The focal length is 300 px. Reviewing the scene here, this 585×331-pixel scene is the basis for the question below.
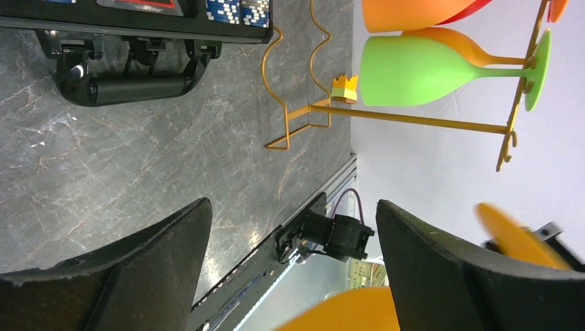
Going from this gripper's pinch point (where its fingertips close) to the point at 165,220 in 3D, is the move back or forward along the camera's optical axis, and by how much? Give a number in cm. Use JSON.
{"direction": "back", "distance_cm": 3.8}

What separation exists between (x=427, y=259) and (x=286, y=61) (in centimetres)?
46.7

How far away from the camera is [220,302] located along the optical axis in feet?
1.583

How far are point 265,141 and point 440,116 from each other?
1.515ft

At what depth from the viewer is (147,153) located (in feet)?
1.063

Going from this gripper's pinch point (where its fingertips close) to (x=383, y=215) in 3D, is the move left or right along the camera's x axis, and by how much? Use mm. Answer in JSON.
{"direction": "right", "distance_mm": 40}

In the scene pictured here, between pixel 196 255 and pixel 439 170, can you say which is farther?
pixel 439 170

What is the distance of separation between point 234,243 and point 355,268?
2.177 ft

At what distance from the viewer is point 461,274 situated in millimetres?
71

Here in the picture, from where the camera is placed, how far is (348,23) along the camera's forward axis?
675mm

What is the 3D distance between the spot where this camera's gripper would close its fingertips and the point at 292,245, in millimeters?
497

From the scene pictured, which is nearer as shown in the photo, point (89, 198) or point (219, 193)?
point (89, 198)

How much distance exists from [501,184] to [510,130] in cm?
45.6

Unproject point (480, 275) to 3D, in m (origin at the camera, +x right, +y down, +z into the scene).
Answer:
(0.040, 0.024, 0.064)

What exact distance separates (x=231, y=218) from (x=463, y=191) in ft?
1.992

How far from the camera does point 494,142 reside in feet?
2.227

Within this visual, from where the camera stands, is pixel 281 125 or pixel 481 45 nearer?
pixel 281 125

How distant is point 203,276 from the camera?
0.438 m

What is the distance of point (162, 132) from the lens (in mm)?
335

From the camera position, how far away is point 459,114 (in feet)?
2.275

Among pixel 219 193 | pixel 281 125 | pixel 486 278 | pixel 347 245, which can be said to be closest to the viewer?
pixel 486 278

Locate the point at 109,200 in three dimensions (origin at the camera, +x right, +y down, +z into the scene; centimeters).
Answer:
(-19.1, 3.4, 30.0)

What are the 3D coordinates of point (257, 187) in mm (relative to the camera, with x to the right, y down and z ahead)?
(-67, 35, 507)

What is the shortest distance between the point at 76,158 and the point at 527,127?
788 mm

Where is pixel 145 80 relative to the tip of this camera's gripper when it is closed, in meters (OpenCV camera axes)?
(-0.143, -0.101, 0.133)

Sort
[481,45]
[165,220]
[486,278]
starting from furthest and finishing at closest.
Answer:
[481,45] → [165,220] → [486,278]

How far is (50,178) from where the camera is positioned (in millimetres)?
253
